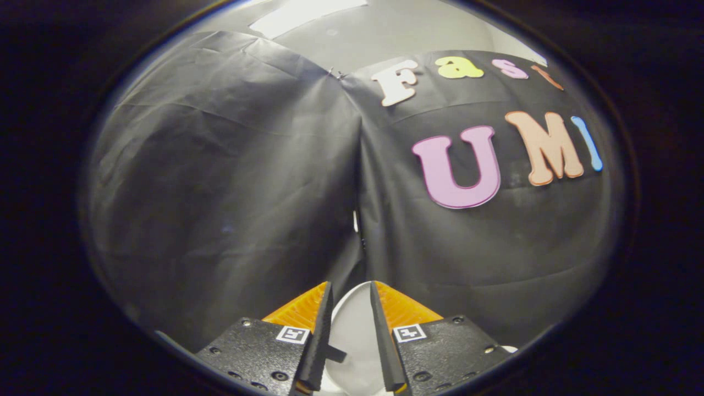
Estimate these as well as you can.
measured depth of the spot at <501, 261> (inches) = 17.2
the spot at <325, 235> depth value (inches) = 20.0
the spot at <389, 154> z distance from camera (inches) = 28.7
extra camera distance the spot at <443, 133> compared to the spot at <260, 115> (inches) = 6.1
